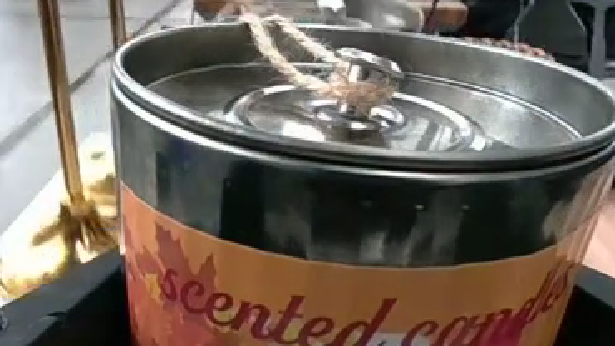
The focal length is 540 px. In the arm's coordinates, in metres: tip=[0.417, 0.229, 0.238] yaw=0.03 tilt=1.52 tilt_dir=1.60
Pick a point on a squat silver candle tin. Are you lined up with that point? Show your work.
Squat silver candle tin: at (363, 268)
Spot straight below the gripper: (332, 283)
Gap right in the image ≈ 0.000 m
Gap up in the image ≈ -0.043 m, after correcting for the viewing angle (in raw pixels, the point is above the landing spot)
Image right, in the arm's axes = (cos(yaw), sin(yaw)) = (cos(0.03), sin(0.03)) = (1.000, 0.030)
Image up, in the arm's axes = (-sin(yaw), cos(yaw)) = (-0.030, 1.000)
Move = gap right × image right + gap up × image up = 0.000 × (1.000, 0.030) + (-0.043) × (-0.030, 1.000) = (0.001, -0.043) m
New position = tip + move = (0.417, 0.229) + (0.001, -0.043) = (0.418, 0.186) m
Distance to move = √(0.001² + (-0.043)²) = 0.043 m
Lined up (within 0.02 m)? 0.043 ≥ 0.02, so no
